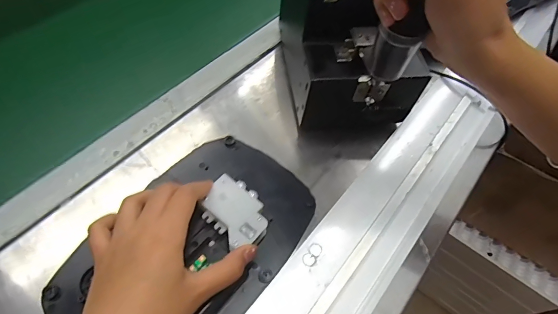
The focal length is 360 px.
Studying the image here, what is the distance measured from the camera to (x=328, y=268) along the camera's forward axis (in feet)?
0.969

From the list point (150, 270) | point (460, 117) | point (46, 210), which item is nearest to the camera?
point (150, 270)

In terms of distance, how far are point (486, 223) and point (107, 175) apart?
80.2 centimetres

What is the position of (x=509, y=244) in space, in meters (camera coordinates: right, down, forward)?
(0.529, 0.201, 0.815)

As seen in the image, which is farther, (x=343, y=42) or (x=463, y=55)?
(x=343, y=42)

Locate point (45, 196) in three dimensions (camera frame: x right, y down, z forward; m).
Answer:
(-0.218, 0.037, 0.332)

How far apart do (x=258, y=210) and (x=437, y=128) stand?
0.223 meters

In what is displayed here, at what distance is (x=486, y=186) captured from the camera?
76.1 cm

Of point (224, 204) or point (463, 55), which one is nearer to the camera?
point (463, 55)

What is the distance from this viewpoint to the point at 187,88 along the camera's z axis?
42.5 centimetres

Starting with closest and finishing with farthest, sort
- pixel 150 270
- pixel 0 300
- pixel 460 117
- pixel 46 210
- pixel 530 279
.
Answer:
pixel 150 270, pixel 0 300, pixel 46 210, pixel 460 117, pixel 530 279

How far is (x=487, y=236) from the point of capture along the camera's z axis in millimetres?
831

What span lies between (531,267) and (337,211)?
732 millimetres

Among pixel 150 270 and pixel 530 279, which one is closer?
pixel 150 270

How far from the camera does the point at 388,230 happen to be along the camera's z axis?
0.317 meters

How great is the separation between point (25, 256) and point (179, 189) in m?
0.147

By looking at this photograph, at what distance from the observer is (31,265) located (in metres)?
0.296

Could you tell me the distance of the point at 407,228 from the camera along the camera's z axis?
1.050ft

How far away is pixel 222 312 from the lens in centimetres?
28.6

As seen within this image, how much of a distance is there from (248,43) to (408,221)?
0.310 m

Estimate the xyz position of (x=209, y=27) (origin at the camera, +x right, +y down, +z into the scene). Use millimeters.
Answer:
(-127, -236, 647)

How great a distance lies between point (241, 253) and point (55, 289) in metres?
0.154

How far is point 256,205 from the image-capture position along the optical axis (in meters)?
0.315
